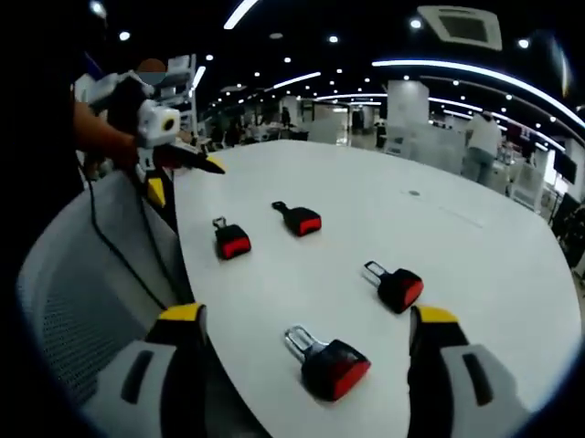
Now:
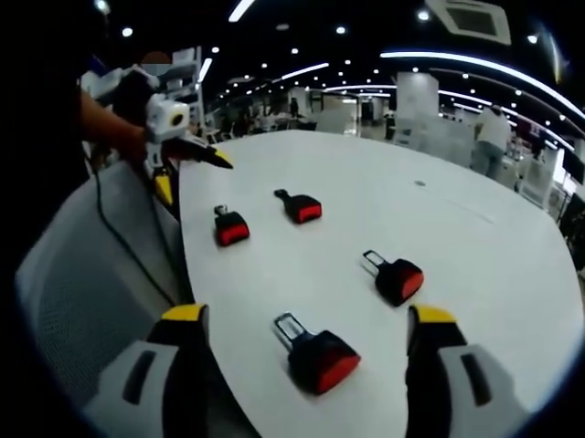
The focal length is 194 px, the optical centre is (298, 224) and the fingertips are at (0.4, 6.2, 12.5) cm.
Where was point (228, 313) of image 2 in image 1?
[236, 327]
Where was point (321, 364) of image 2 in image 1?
[334, 372]
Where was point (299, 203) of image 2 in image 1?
[298, 216]
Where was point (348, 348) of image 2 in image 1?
[359, 355]
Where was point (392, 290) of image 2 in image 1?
[394, 298]
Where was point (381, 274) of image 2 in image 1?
[383, 284]
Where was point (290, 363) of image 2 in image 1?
[303, 373]
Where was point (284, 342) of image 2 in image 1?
[296, 354]
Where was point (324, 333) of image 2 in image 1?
[335, 342]
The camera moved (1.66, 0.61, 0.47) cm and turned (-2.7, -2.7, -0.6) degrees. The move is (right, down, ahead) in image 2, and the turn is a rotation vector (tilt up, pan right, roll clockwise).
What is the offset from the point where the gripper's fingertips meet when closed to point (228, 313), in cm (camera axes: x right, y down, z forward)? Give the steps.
Same point in image 1: (236, 327)
Lens distortion: noticeable, but triangulation still works here
Corrected for the turn = (236, 327) rotated by (2.7, 2.7, 0.6) degrees = (246, 314)
Shift in x = 246 - 228 = 18 px
Pixels from centre = 246 - 298 = -52 px
Depth = (focal length * move right - pixels from centre * move ahead) / shift = (194 * 1.66 - (-52) * 0.47) / 18 = (322.04 - (-24.44)) / 18 = 346.48 / 18 = 19.2 cm
Right of the camera ≈ -7.9 cm
Down from the camera ≈ 10.1 cm
From the fingertips = (right, down, depth) - fingertips = (-7.9, 10.1, 19.2) - (0.4, 6.2, 12.5) = (-8.3, 3.9, 6.7) cm
Between the fingers? no
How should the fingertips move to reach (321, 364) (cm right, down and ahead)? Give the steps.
Same point in image 1: (334, 372)
Lens distortion: too large to triangulate
Estimated depth ≈ 12.1 cm
Right of the camera ≈ 1.7 cm
Down from the camera ≈ 10.9 cm
From the fingertips = (right, down, depth) - fingertips = (1.7, 10.9, 12.1) - (0.4, 6.2, 12.5) = (1.3, 4.7, -0.4) cm
Between the fingers? no
